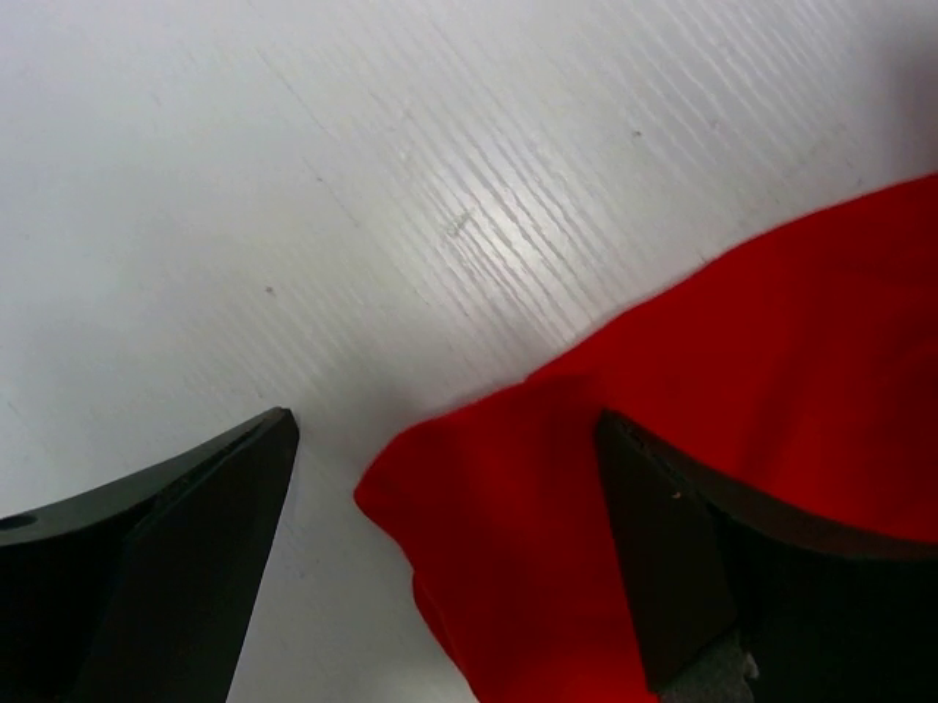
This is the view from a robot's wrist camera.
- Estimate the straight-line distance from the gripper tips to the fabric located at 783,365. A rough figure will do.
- 87 millimeters.
